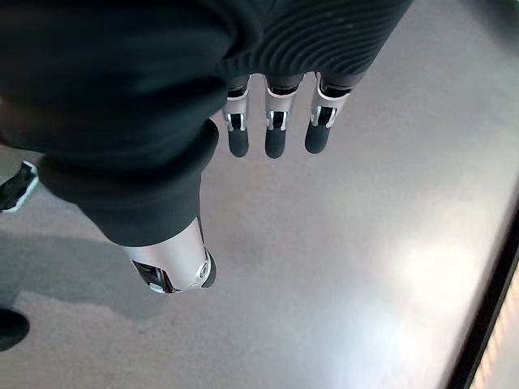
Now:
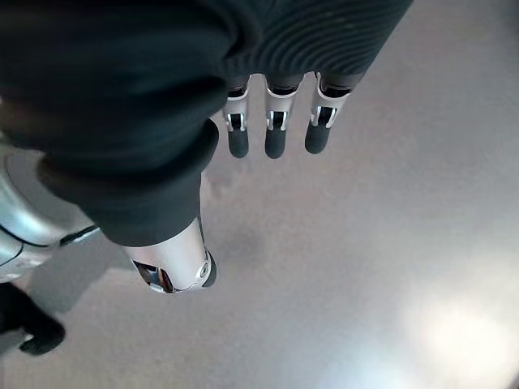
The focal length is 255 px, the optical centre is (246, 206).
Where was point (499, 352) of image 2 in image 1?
[470, 249]
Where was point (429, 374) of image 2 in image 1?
[412, 283]
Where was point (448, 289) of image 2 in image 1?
[412, 197]
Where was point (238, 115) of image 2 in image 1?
on the gripper
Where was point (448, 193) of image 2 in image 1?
[393, 104]
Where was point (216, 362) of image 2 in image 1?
[205, 318]
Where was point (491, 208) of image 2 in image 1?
[434, 113]
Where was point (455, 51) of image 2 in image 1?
out of view
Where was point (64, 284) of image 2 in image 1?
[11, 270]
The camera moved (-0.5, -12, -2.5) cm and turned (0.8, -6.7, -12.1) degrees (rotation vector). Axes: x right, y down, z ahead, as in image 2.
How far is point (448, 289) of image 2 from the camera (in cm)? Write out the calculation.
In image 1: (412, 197)
Lens distortion: small
With the camera's turn undone = (412, 197) rotated by (-0.8, 6.7, 12.1) degrees = (456, 241)
Parallax in y = 241 - 289 = -48 px
Pixels from centre = 241 - 206 = 35 px
Depth = (focal length * move down - pixels from centre * move ahead) / parallax = (255 * (-12) - 35 * (-2.5)) / (-48) = (-3060 - (-87.5)) / (-48) = -2972.5 / (-48) = 61.9 cm
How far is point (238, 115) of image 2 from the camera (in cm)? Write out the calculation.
In image 1: it moves with the camera, so can't triangulate
Depth ≈ 15.8 cm
